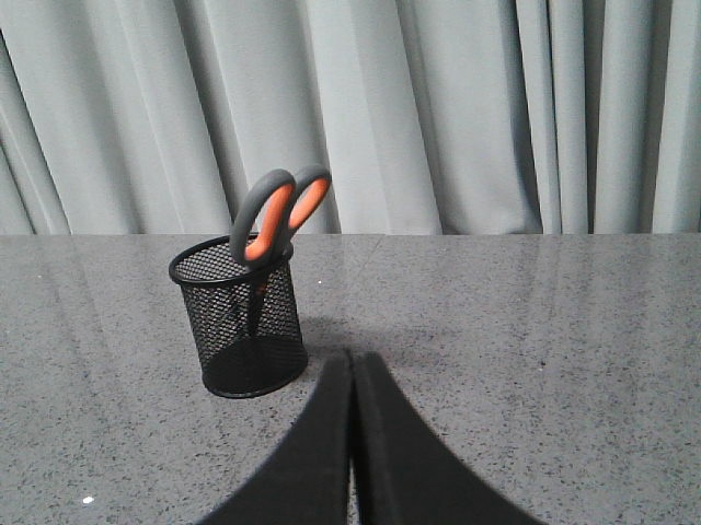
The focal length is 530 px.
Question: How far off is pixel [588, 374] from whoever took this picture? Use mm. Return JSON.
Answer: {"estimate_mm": 372}

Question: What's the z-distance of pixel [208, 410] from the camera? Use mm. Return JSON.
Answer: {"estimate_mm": 382}

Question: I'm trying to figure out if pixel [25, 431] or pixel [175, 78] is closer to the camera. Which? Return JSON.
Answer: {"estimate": "pixel [25, 431]"}

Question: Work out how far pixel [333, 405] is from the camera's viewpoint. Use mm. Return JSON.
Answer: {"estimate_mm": 90}

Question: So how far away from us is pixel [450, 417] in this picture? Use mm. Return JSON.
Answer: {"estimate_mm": 347}

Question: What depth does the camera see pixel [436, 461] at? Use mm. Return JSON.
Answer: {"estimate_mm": 74}

